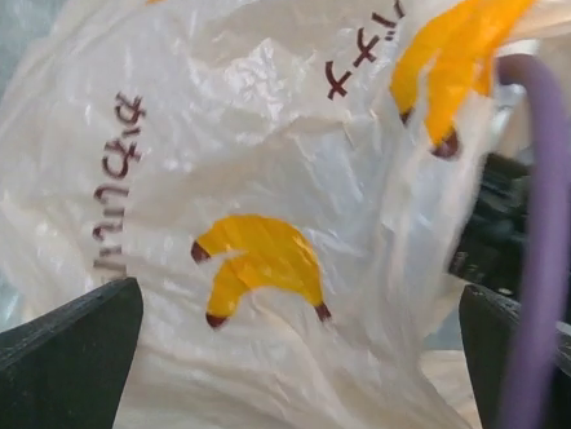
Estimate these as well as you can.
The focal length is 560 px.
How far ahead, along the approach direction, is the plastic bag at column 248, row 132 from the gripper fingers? 3.1 cm
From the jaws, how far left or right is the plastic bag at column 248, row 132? 1.3 cm to the left
